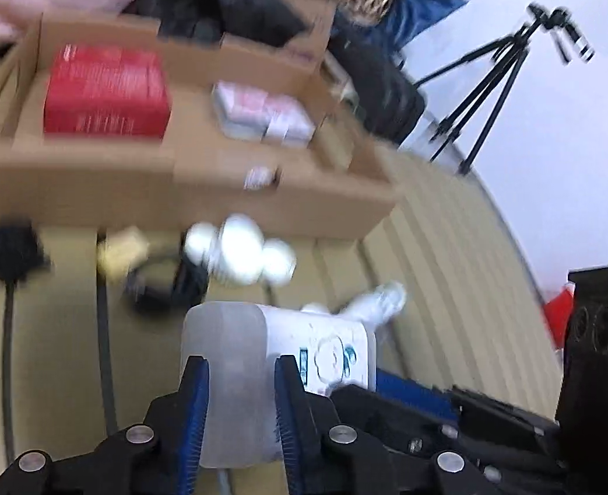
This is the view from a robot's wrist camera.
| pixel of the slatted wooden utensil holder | Not in the image. |
| camera depth of the spot at pixel (329, 324) (cm) | 16.3 |
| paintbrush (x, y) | Can't see any paintbrush. |
